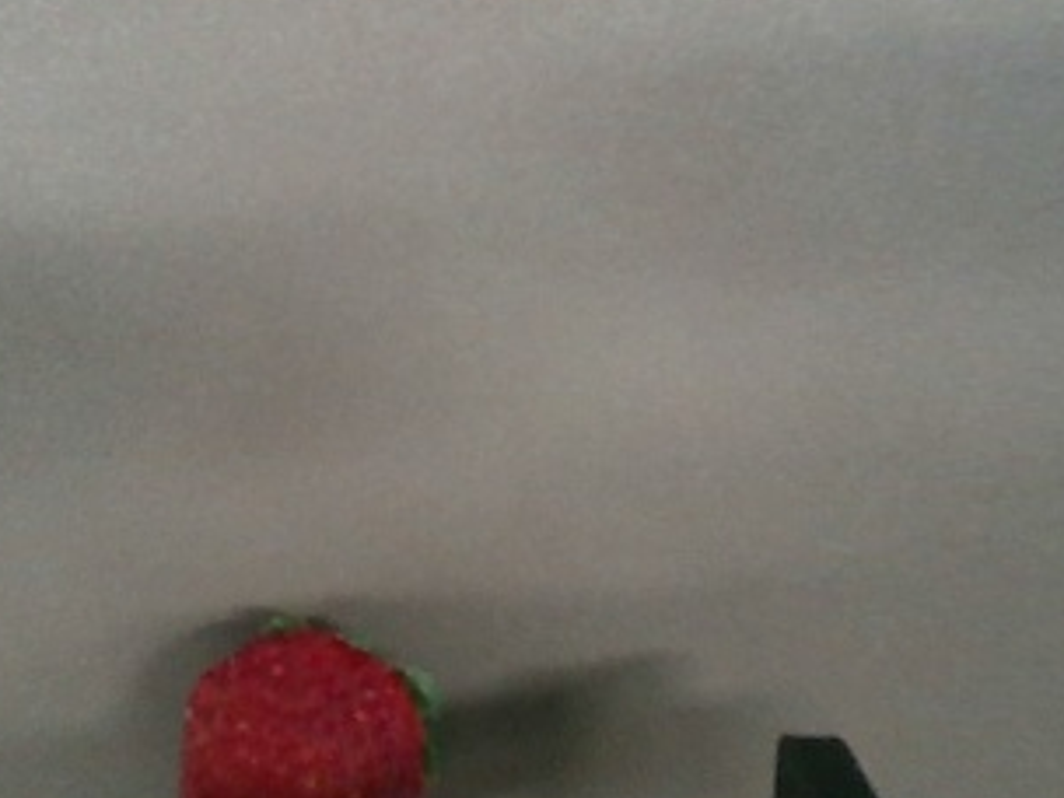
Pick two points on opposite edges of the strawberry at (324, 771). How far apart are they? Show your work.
Physical span ~ 3.0 cm
Edge pixels: (183, 771), (428, 771)
Span in pixels = 428 - 183 = 245 px
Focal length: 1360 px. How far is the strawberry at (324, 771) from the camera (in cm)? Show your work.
Distance = focal length * physical span / span in pixels = 1360 * 3.0 / 245 = 16.7 cm
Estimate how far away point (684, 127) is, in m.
0.16
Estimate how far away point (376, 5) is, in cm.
16.1
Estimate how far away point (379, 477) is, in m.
0.17
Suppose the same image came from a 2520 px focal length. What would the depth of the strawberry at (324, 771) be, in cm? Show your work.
Distance = focal length * physical span / span in pixels = 2520 * 3.0 / 245 = 30.9 cm
